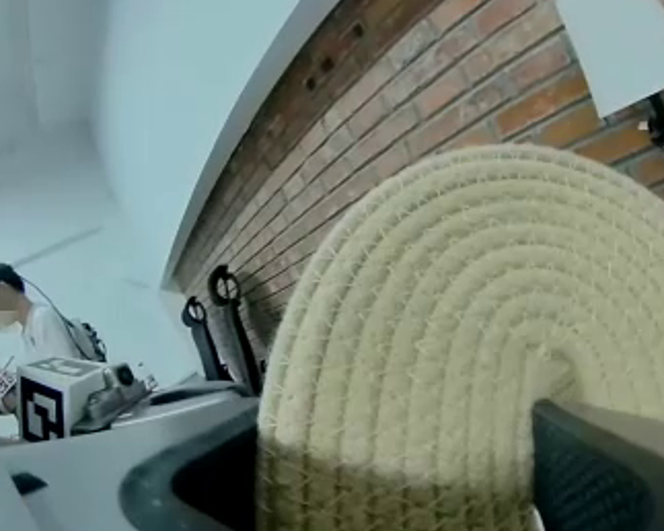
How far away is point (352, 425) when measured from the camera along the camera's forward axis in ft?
0.243

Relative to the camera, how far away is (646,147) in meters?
0.310

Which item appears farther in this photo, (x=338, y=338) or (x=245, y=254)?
(x=245, y=254)

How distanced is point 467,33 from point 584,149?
29.6cm

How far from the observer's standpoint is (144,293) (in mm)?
2404

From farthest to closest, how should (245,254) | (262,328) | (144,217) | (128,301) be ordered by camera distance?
(128,301) > (144,217) > (262,328) > (245,254)

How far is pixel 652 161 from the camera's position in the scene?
1.020 ft

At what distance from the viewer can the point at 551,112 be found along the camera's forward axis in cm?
40.0

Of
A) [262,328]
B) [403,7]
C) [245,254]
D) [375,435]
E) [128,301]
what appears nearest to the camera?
[375,435]

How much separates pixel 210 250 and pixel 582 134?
1700mm

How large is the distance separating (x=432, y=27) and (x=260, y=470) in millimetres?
675

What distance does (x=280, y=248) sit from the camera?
1165mm

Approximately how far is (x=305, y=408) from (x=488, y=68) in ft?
1.970

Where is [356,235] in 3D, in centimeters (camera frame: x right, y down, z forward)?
(0.6, -0.8, 8.3)

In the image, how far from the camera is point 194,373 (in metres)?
2.252

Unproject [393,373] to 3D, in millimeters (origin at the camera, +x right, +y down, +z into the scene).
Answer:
(15, 29, 78)

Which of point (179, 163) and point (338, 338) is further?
point (179, 163)

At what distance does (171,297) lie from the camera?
2.486 metres

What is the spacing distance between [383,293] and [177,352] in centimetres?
258.1

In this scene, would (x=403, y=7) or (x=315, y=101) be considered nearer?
(x=403, y=7)

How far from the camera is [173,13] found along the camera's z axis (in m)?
0.833

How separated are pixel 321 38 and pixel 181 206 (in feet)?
3.139

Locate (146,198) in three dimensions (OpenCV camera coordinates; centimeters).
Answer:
(-107.7, -37.0, 171.4)
